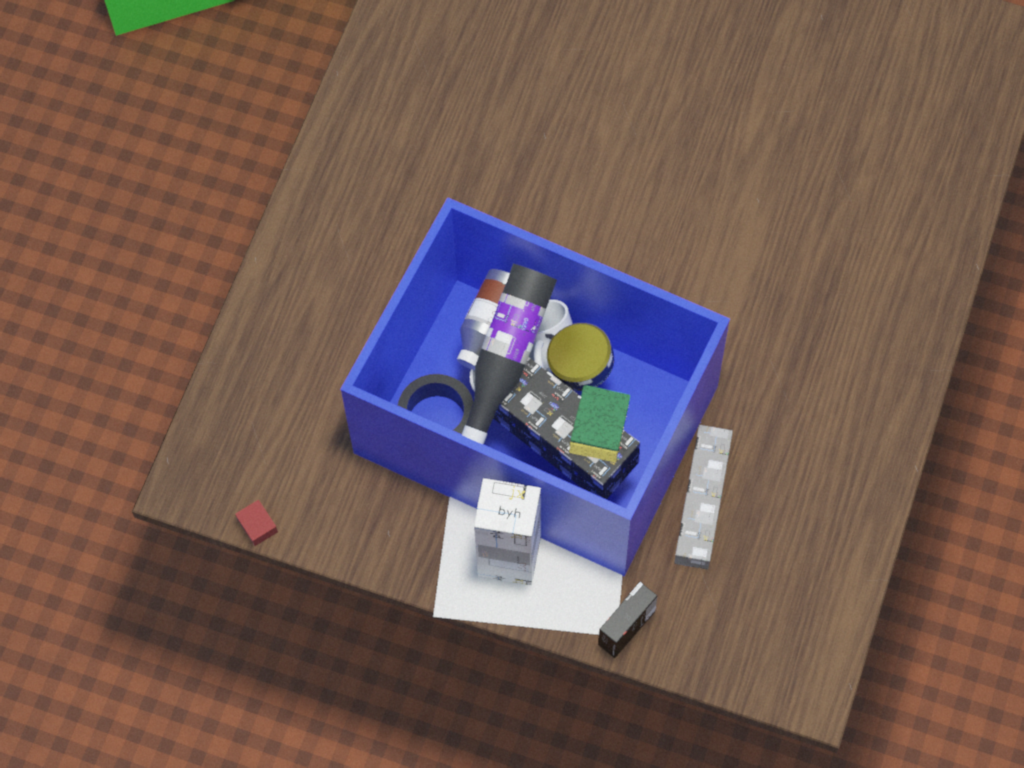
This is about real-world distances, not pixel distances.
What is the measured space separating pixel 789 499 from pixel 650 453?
194 millimetres

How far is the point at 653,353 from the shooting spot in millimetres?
3086

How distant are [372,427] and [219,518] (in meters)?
0.260

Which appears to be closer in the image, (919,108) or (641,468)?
(641,468)

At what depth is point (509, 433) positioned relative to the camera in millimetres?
3086

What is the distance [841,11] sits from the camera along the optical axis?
334.3cm

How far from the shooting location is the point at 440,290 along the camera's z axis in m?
3.109

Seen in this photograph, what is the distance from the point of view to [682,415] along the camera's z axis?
2864mm

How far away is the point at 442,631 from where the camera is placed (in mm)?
3606

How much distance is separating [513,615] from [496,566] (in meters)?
0.077

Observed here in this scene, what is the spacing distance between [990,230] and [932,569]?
669 mm

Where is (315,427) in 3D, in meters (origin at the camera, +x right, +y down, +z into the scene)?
(-0.265, 0.059, 3.096)

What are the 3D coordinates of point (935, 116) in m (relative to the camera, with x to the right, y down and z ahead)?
(0.604, -0.381, 3.273)

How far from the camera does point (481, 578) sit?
9.868 ft

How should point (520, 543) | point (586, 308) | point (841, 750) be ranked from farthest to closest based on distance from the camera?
point (841, 750)
point (586, 308)
point (520, 543)

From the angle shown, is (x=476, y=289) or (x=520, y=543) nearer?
(x=520, y=543)

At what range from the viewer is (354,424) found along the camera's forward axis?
297.4cm
